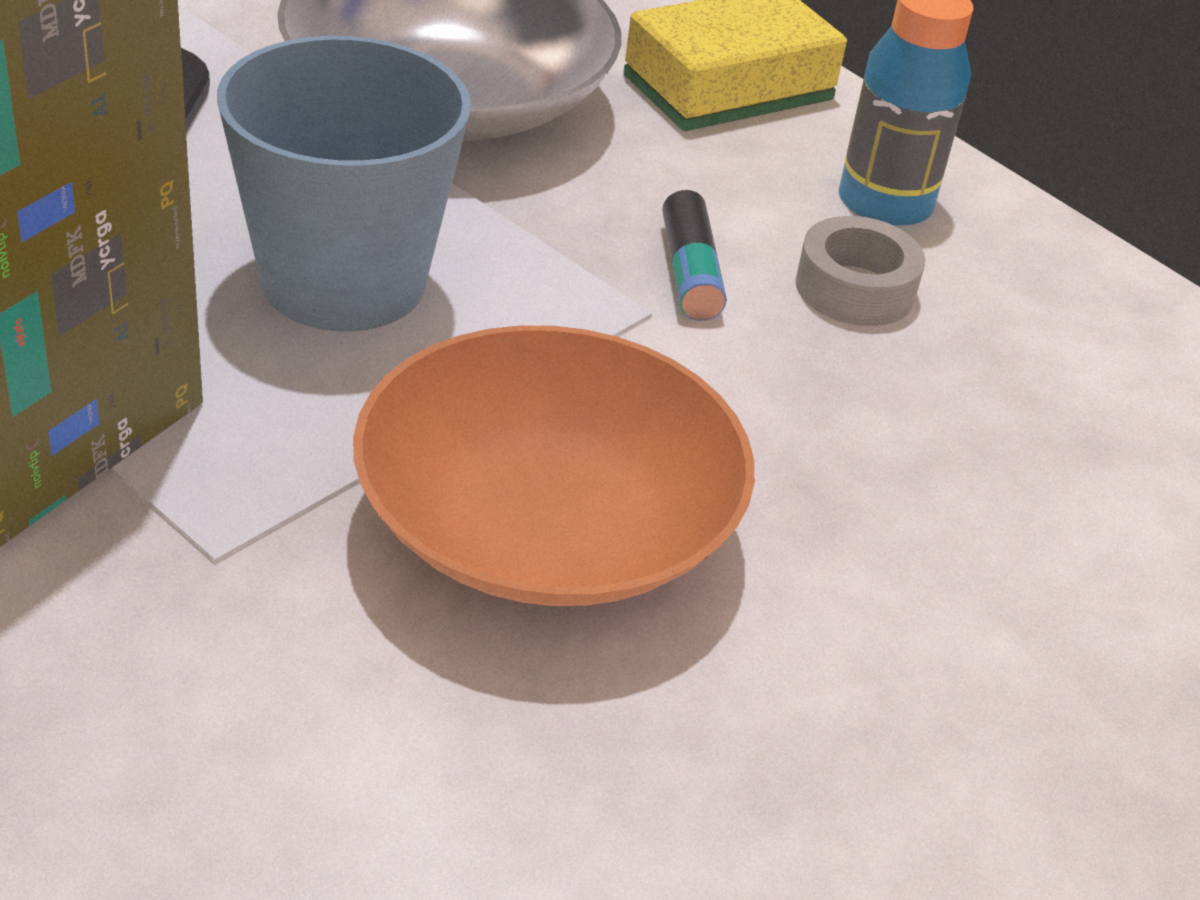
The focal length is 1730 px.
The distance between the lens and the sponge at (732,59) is 30 inches.
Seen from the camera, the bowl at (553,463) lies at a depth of 23 inches.
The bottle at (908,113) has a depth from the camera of 28 inches.
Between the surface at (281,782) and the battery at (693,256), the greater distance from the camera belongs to the battery at (693,256).
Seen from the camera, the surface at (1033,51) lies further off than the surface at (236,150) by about 76 inches.
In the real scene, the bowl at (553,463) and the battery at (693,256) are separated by 5 inches, point to point.
